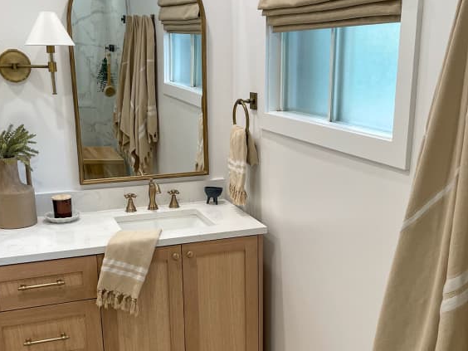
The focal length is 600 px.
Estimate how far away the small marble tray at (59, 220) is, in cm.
244.5
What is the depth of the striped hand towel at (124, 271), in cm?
217.2
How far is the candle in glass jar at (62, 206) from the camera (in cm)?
243.9
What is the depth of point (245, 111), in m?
2.523
